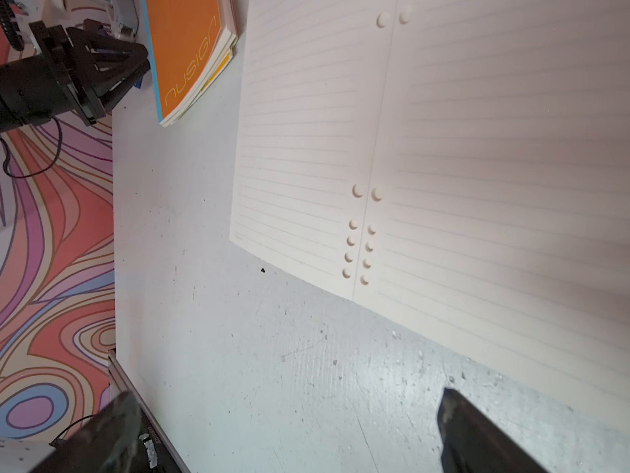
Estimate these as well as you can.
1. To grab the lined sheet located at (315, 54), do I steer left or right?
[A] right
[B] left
A
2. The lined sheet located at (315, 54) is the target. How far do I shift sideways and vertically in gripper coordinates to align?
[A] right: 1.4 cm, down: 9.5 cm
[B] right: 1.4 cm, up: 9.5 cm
B
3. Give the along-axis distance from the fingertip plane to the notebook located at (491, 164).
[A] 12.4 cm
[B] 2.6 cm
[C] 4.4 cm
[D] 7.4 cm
D
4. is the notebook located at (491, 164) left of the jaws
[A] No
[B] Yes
A
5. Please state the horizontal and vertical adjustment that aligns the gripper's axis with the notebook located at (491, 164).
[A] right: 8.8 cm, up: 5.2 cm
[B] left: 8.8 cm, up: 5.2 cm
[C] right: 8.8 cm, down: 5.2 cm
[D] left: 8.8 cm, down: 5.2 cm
A
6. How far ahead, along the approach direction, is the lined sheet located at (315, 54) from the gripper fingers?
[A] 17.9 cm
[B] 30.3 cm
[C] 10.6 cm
A
